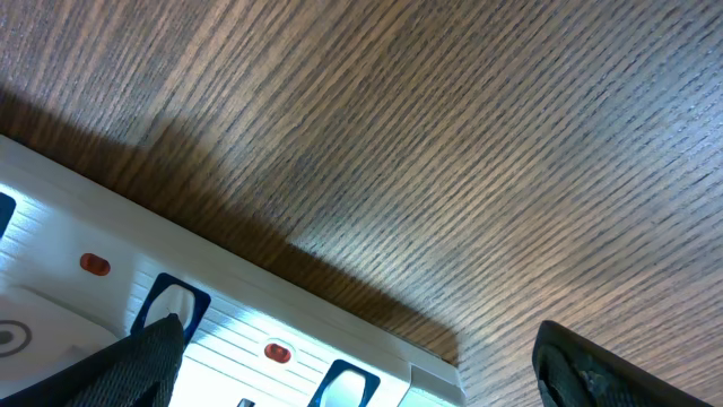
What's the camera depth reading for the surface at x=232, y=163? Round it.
10 cm
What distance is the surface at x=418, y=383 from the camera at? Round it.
11 cm
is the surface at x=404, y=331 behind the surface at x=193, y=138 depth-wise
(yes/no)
yes
